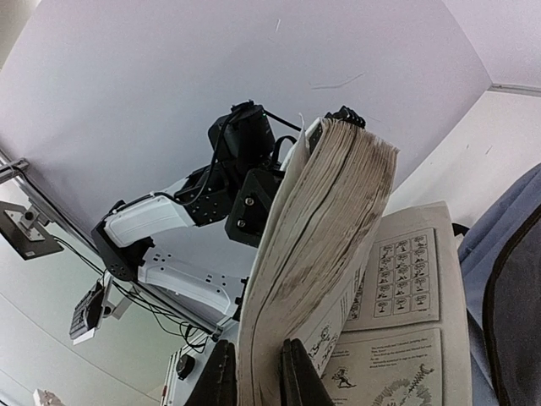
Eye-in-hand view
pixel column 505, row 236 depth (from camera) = 24.2 centimeters
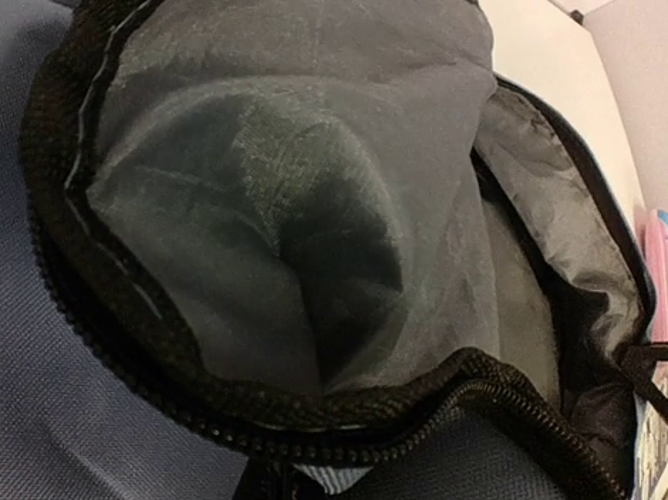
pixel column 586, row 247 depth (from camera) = 28.4 centimeters
